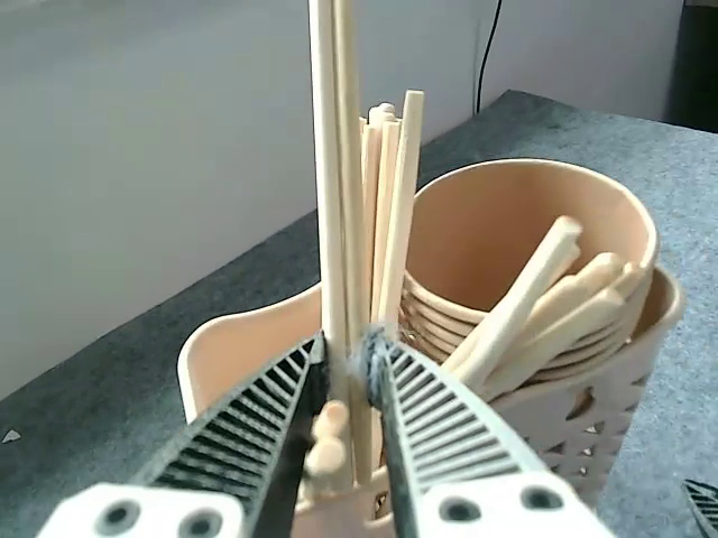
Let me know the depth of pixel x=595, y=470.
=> Estimated at 20.3cm.
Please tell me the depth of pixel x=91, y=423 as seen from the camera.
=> The camera is 35.8cm from pixel x=91, y=423.
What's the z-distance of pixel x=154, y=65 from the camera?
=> Depth: 36.2cm.
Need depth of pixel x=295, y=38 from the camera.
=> About 42.8cm from the camera.
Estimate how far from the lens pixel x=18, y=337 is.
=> 37.8cm or so.
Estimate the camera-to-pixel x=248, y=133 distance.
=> Somewhere near 43.7cm.
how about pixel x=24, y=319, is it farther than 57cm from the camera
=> no
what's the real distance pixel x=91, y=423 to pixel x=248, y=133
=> approx 25.6cm
